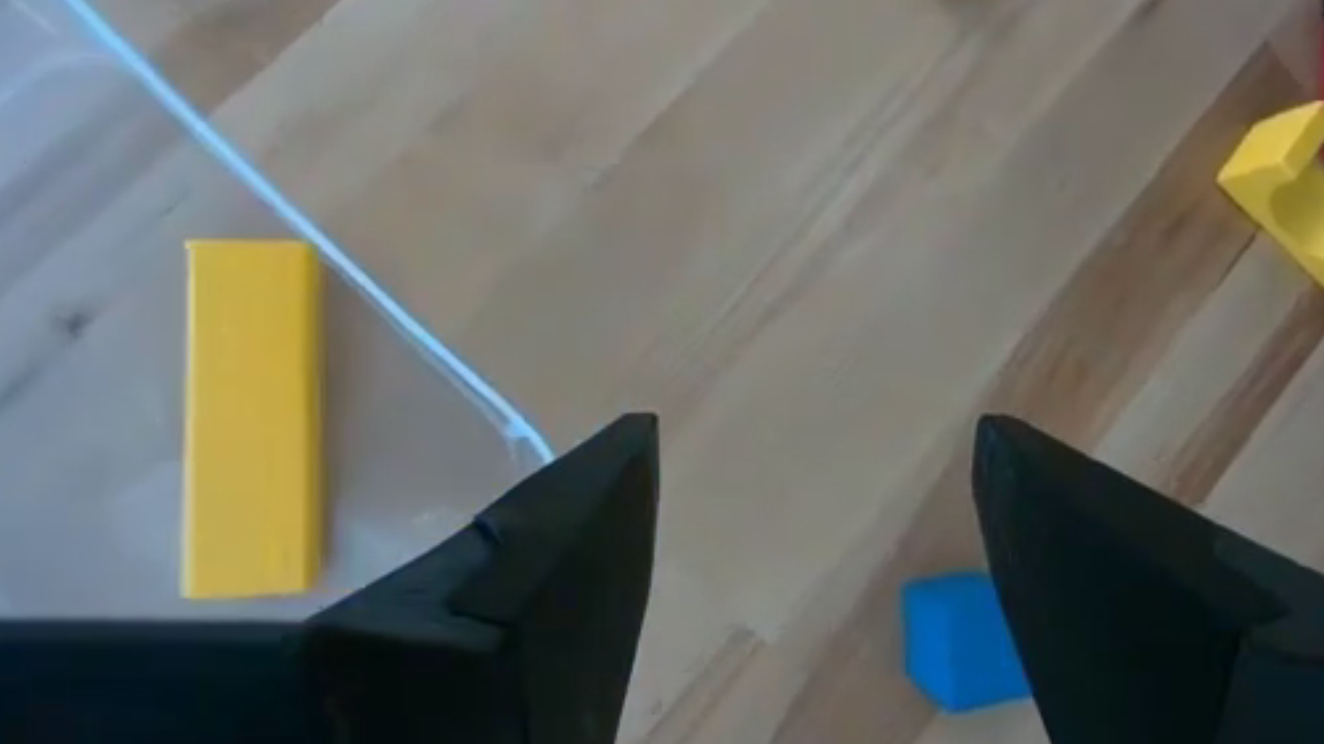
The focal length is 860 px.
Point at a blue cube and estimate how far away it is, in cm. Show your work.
Position in the image: (965, 639)
Endpoints: (944, 572), (972, 710)
Span in the image = sqrt((972 - 944)^2 + (710 - 572)^2) = 141 px
Actual span: about 4.0 cm
Depth = focal length * actual span / span in the image = 860 * 4.0 / 141 = 24.4 cm
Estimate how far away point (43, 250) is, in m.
0.227
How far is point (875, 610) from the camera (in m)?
0.269
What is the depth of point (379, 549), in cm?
24.0
